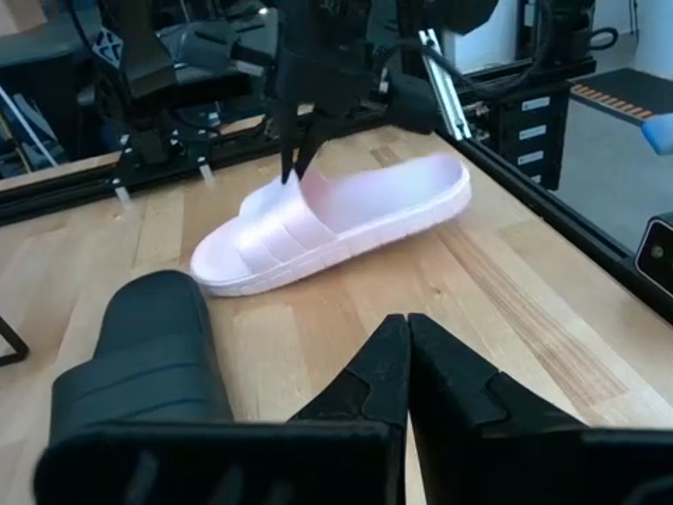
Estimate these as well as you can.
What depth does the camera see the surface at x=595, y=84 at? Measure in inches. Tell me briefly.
The surface at x=595, y=84 is at a depth of 124.0 inches.
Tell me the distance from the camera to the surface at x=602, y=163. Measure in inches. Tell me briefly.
The depth of the surface at x=602, y=163 is 87.2 inches.
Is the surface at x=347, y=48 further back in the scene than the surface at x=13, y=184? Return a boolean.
false
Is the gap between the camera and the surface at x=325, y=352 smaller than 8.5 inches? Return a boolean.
false
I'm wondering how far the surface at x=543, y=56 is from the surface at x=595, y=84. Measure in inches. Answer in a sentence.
The distance of the surface at x=595, y=84 from the surface at x=543, y=56 is about 120.6 inches.
